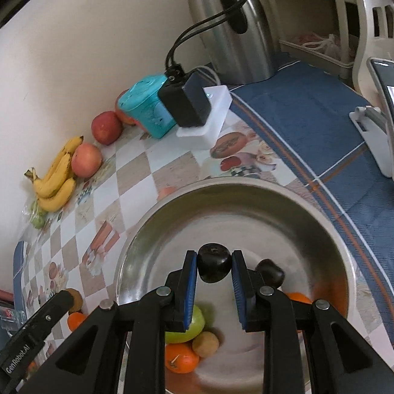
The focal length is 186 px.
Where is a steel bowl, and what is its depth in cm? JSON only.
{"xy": [273, 194], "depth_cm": 15.6}
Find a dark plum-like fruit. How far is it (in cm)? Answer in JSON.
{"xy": [214, 267], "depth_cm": 11.3}
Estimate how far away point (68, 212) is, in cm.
31.8
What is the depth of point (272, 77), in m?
0.265
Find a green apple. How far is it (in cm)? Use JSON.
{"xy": [196, 329], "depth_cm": 13.8}
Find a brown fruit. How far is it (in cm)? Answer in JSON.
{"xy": [206, 344], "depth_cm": 13.3}
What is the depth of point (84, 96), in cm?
30.2
